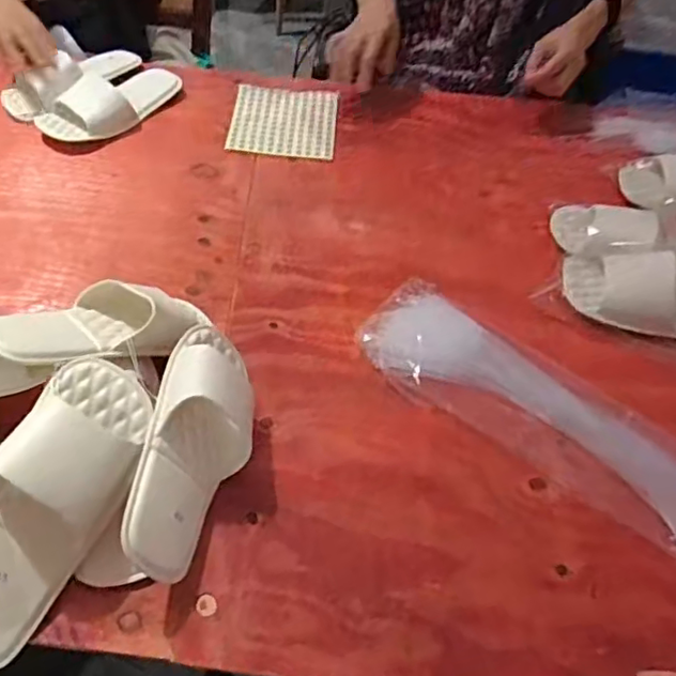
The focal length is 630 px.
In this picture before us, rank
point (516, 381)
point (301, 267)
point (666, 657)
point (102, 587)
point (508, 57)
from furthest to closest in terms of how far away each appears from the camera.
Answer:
point (508, 57)
point (301, 267)
point (516, 381)
point (666, 657)
point (102, 587)

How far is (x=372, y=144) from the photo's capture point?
0.991 metres

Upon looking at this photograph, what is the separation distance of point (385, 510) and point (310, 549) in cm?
8.3

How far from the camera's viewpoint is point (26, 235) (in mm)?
785

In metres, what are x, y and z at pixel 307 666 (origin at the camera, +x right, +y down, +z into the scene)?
(-0.027, 0.273, 0.508)

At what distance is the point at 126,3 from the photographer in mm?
1156

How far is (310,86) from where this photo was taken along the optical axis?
1.074 m

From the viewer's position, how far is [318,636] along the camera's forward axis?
526mm

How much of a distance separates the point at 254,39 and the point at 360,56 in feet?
4.632

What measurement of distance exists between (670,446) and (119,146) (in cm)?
78.0

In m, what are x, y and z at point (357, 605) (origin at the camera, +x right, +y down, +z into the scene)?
(0.014, 0.235, 0.546)

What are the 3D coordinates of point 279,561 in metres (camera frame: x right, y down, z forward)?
(-0.055, 0.204, 0.561)

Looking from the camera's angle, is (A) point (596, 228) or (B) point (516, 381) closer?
(B) point (516, 381)

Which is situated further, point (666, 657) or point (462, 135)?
point (462, 135)

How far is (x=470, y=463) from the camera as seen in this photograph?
0.657 m

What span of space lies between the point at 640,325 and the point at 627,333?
0.053 feet

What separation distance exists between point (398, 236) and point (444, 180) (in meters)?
0.145

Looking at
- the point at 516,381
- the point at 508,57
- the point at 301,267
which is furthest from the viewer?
the point at 508,57

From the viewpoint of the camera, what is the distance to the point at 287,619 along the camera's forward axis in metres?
0.530

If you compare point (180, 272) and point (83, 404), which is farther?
point (180, 272)

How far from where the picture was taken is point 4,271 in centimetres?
73.9

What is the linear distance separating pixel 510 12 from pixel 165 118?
57.5cm

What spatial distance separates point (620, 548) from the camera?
2.053ft
